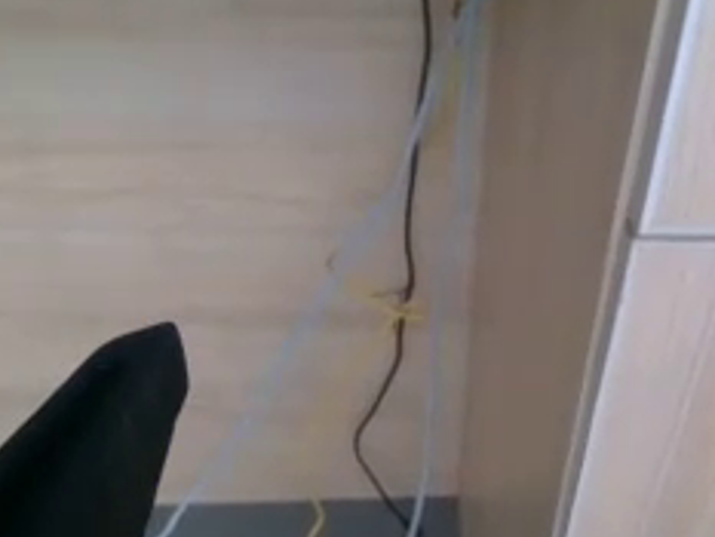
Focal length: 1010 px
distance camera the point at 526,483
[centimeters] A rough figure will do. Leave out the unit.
63

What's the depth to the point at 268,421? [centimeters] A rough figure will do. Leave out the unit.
121

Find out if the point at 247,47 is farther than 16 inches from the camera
yes

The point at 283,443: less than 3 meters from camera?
yes

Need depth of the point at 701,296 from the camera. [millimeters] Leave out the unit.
407

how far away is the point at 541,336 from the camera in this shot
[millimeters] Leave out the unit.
576

